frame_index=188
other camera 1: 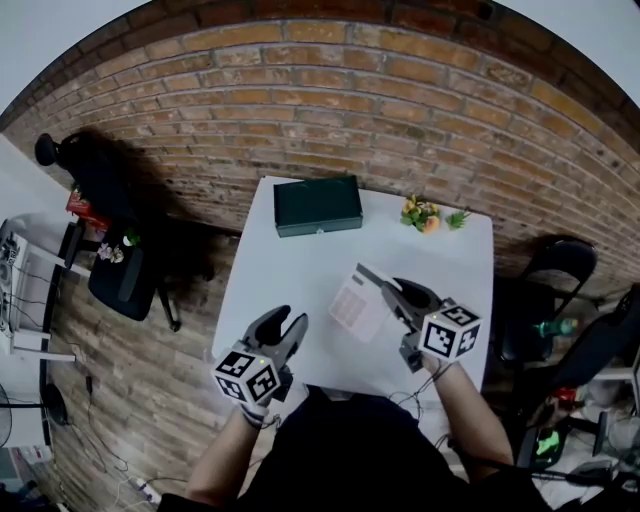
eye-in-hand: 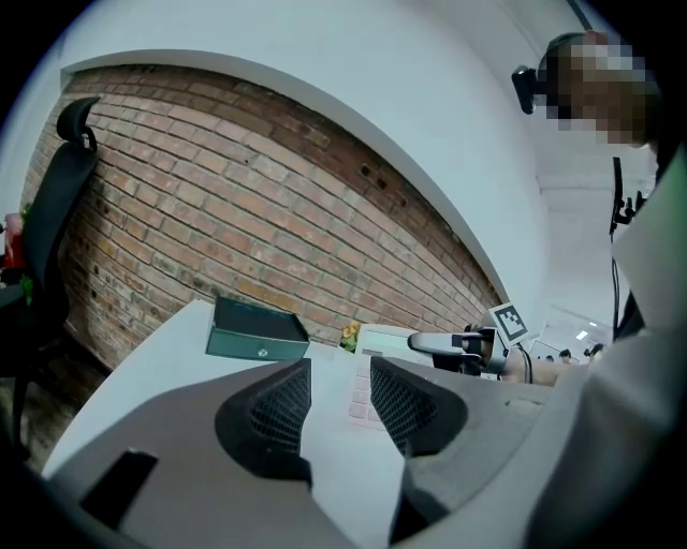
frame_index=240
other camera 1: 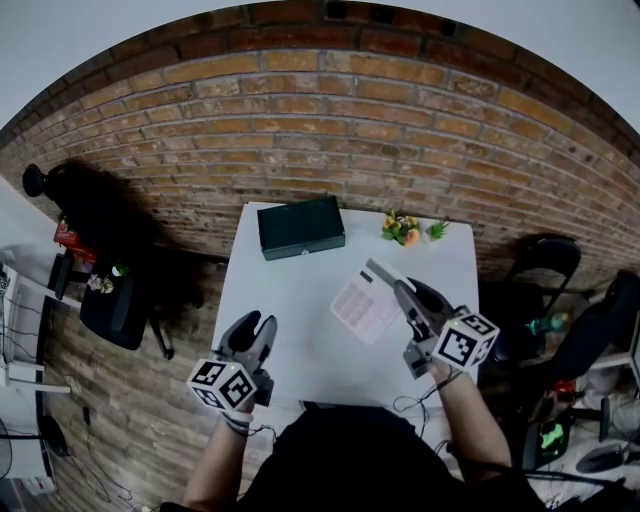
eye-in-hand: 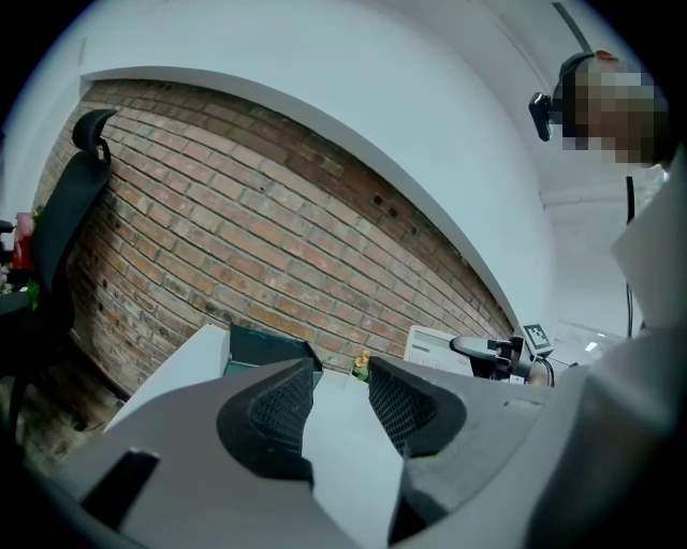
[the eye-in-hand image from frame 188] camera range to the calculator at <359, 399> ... 16.5 cm
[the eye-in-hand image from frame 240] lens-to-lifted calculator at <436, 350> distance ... 24.8 cm
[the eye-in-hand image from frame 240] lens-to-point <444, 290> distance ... 70.7 cm
